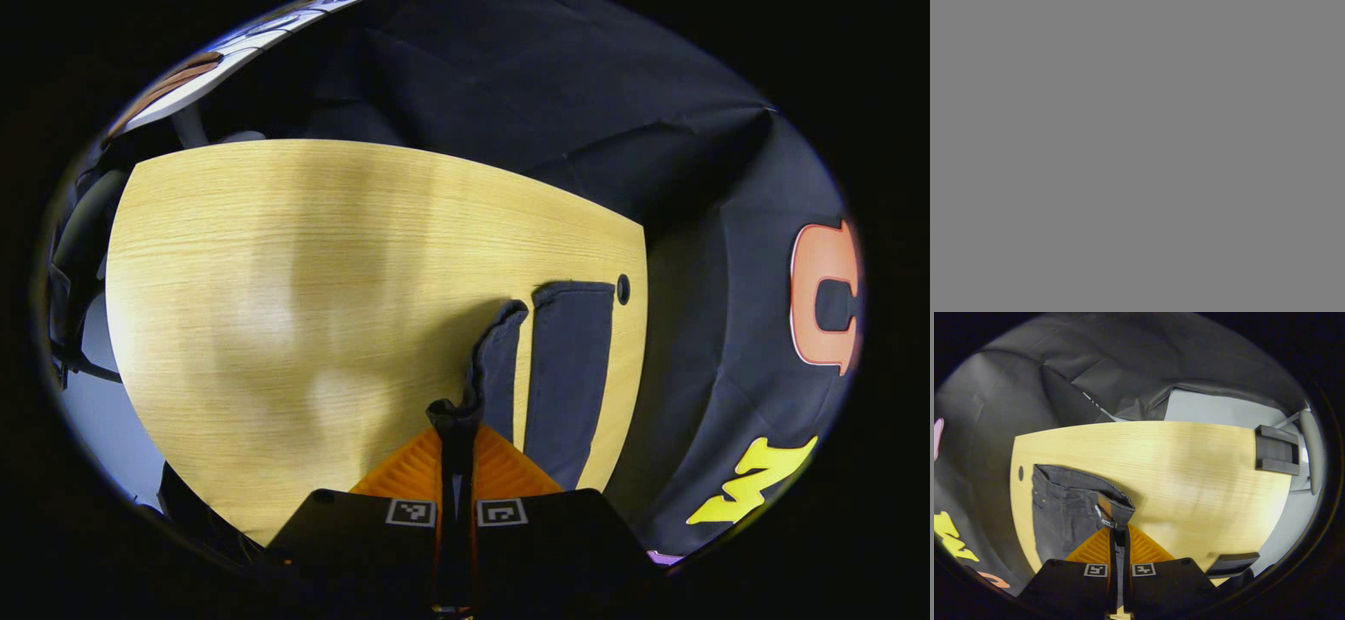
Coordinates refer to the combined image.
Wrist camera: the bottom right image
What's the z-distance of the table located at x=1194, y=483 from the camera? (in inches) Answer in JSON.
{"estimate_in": 6.7}
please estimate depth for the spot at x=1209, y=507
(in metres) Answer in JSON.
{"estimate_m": 0.160}
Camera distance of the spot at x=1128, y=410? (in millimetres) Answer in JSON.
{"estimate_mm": 915}
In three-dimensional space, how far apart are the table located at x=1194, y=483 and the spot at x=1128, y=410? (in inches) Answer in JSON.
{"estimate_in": 35.4}
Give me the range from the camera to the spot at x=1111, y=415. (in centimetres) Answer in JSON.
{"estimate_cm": 99.2}
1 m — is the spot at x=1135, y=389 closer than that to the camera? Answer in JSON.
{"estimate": true}
